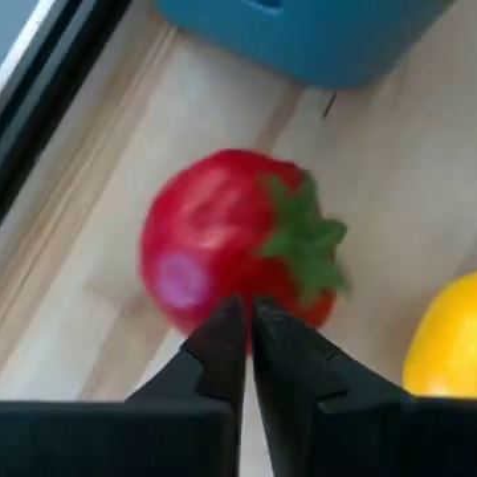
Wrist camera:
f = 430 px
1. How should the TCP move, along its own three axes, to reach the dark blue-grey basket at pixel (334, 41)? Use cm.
2.8 cm to the right / 6.9 cm up / 5.2 cm forward
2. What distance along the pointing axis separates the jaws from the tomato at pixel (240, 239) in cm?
~1.4 cm
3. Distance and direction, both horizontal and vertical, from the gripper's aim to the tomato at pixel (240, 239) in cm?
0.2 cm to the left / 1.6 cm up
